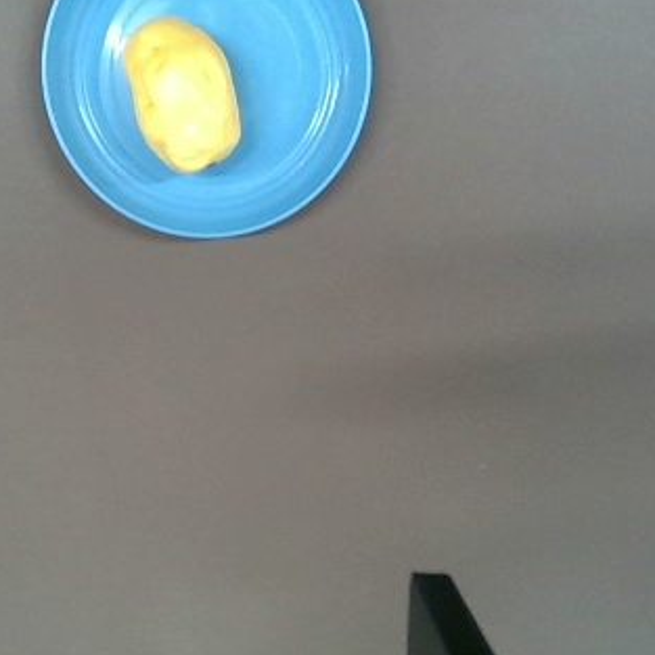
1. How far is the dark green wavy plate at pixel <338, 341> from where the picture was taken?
I can't tell, because I don't see any dark green wavy plate.
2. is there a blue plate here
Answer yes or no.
Yes
